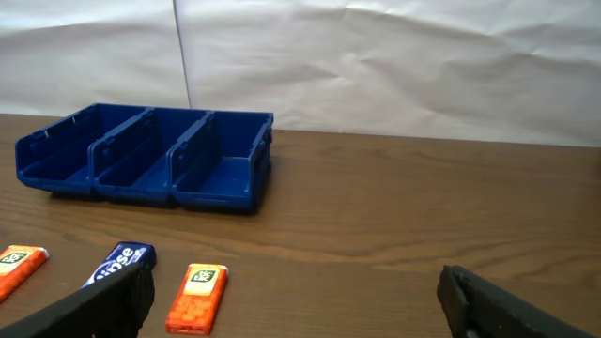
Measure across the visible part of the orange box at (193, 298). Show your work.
Physical size ≈ 3.7 cm
Endpoints: (178, 293), (218, 306)
Size in pixels = √((218 − 178)² + (306 − 293)²) = 42 px
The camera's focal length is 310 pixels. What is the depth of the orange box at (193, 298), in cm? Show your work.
Distance = focal length × physical size ÷ size in pixels = 310 × 3.7 ÷ 42 = 27.3 cm
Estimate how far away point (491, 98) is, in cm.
56.1
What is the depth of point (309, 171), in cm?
49.2
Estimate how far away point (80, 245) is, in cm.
33.2
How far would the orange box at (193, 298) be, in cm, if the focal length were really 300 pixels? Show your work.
Distance = focal length × physical size ÷ size in pixels = 300 × 3.7 ÷ 42 = 26.4 cm
